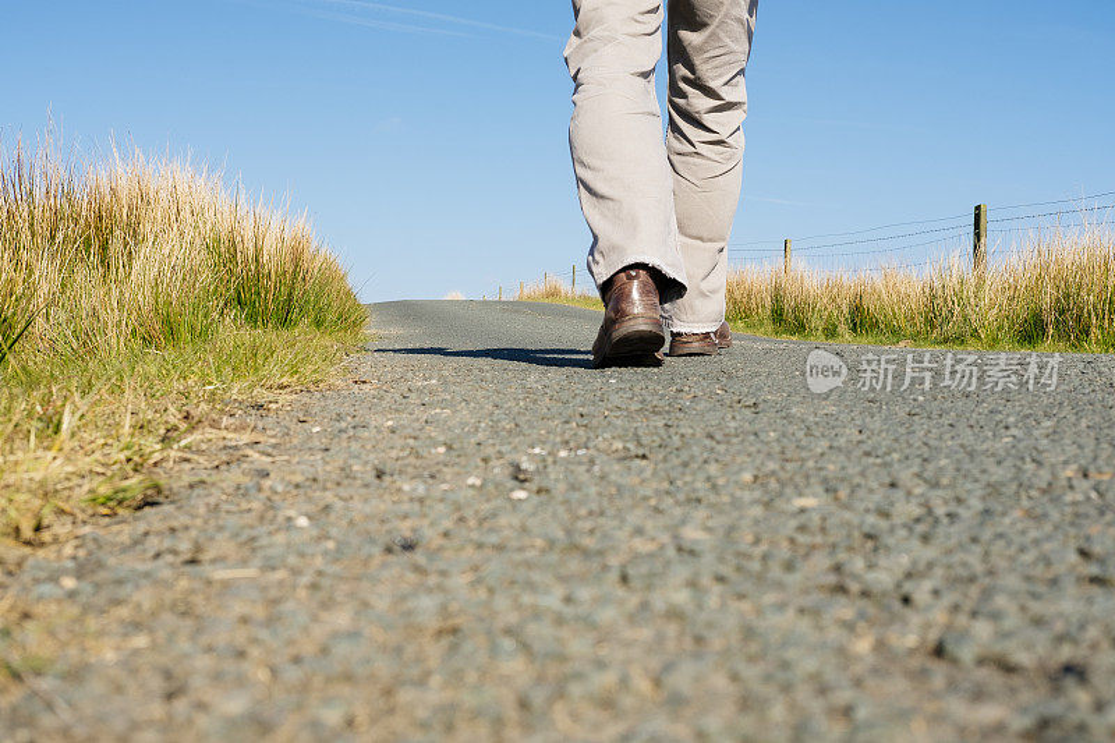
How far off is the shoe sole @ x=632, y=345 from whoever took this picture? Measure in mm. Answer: 1684 millimetres.
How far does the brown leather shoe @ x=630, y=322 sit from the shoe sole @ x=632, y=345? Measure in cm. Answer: 6.5 centimetres.
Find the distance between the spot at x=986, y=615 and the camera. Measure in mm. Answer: 971 millimetres.
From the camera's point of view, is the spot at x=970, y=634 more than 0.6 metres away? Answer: Yep.
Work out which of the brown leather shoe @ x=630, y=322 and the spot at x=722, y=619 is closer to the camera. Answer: The spot at x=722, y=619.
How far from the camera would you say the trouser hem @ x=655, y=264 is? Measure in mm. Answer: 1633 millimetres.
